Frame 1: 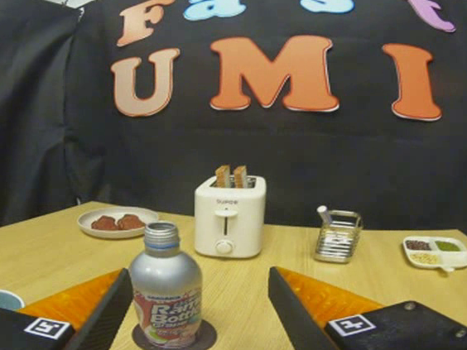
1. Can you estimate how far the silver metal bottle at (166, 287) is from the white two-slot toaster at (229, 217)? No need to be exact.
About 303 mm
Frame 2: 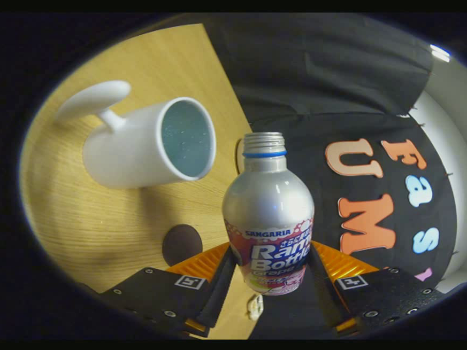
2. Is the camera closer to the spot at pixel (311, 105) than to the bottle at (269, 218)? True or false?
False
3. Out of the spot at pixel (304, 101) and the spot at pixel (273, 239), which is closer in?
The spot at pixel (273, 239)
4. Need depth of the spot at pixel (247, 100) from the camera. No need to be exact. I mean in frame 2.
About 794 mm
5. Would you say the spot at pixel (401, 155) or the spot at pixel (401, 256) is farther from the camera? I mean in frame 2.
The spot at pixel (401, 155)
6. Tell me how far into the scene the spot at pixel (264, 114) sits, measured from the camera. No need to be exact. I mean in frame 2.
About 867 mm
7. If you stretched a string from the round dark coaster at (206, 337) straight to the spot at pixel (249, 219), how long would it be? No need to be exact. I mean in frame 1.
About 277 mm
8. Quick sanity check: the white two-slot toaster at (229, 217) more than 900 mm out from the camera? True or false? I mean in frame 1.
False
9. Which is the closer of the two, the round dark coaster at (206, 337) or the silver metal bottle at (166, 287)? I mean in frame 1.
The silver metal bottle
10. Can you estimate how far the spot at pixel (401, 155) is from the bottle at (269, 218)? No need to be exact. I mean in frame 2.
About 1085 mm
